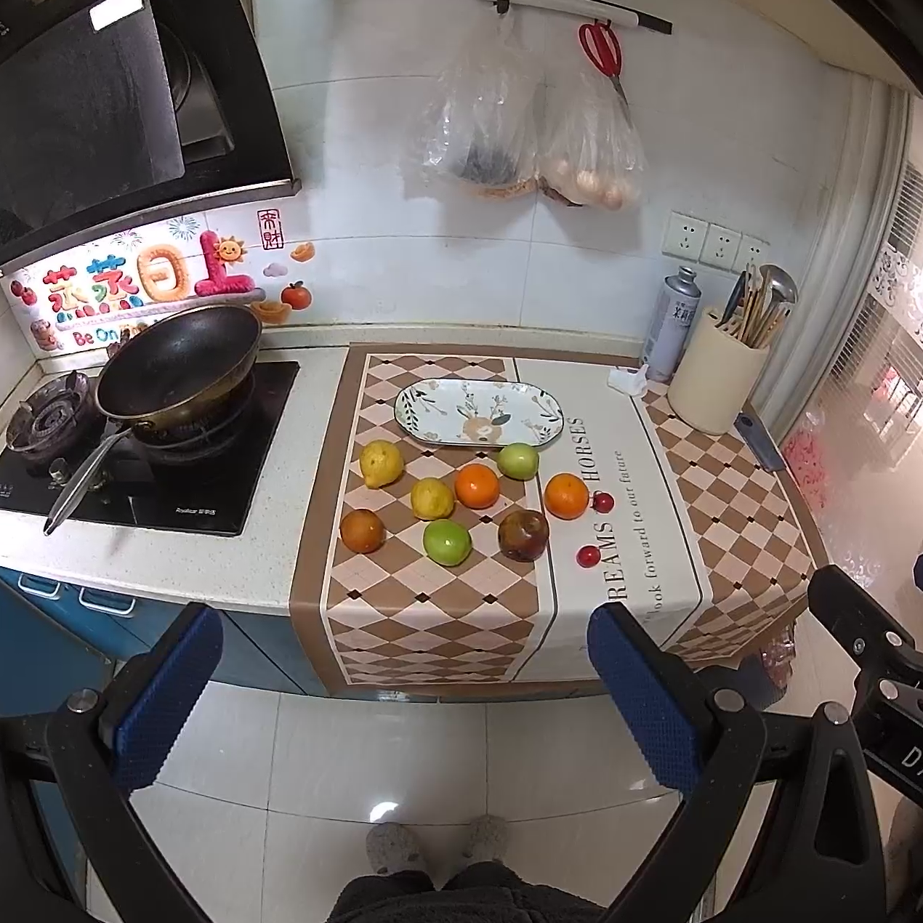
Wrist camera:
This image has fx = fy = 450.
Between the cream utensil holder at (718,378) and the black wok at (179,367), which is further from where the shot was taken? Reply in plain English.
Between the black wok at (179,367) and the cream utensil holder at (718,378), the more distant from the lens is the black wok.
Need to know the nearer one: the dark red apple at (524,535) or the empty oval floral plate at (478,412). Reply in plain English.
Between the dark red apple at (524,535) and the empty oval floral plate at (478,412), the one that comes first in depth is the dark red apple.
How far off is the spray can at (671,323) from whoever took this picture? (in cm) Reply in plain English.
The spray can at (671,323) is at a depth of 70.1 cm.
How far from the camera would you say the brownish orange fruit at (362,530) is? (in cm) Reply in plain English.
From where the picture was taken, the brownish orange fruit at (362,530) is about 54.3 cm away.
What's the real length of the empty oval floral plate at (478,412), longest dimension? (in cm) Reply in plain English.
In real life, the empty oval floral plate at (478,412) is about 28.0 cm long.
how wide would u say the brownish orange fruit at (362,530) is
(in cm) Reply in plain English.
The physical width of the brownish orange fruit at (362,530) comes out to 5.6 cm.
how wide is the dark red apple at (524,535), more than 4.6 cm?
Yep
